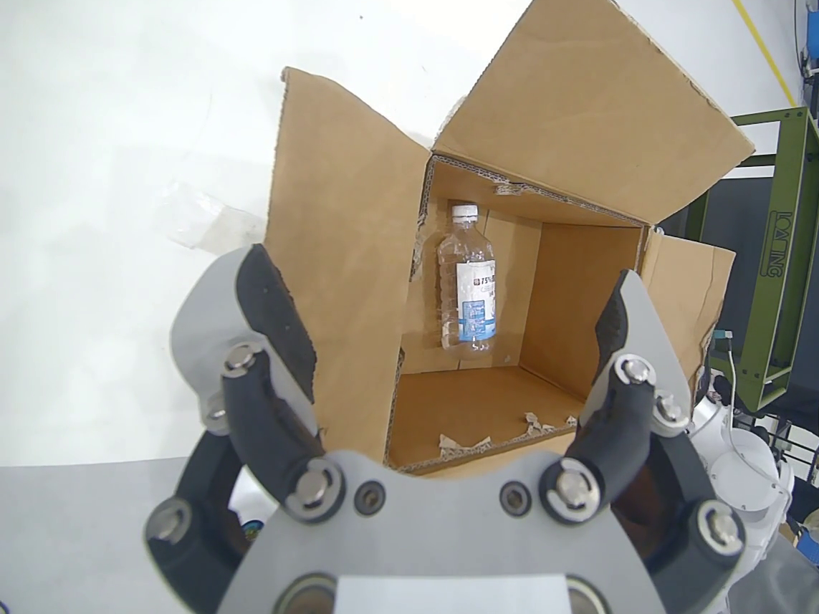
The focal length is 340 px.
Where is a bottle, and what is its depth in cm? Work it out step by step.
Pixel: (466, 254)
Endpoints: (440, 282), (495, 280)
Apparent size = sqrt((495 - 440)^2 + (282 - 280)^2) = 55 px
True size: about 6.4 cm
Distance from the camera = focal length * true size / apparent size = 340 * 6.4 / 55 = 39.6 cm
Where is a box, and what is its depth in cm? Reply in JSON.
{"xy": [581, 136], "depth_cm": 24.9}
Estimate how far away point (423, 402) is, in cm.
35.4
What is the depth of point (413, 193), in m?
0.197
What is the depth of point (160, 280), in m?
0.281
